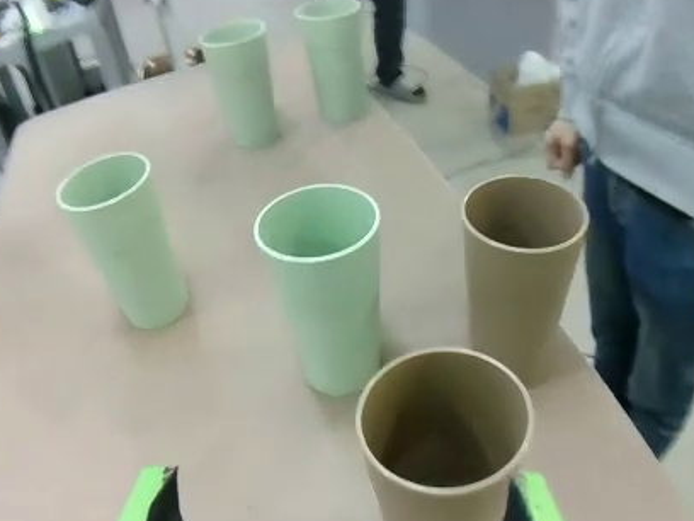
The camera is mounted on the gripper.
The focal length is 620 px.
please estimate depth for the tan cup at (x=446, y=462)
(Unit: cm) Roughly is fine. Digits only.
39
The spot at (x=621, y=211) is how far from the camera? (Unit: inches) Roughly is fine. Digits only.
29
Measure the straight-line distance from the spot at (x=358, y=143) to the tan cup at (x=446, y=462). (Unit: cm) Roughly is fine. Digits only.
48
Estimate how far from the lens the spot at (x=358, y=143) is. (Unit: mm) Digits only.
774
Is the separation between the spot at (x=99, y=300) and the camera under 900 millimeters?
yes
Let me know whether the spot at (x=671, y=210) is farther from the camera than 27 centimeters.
yes
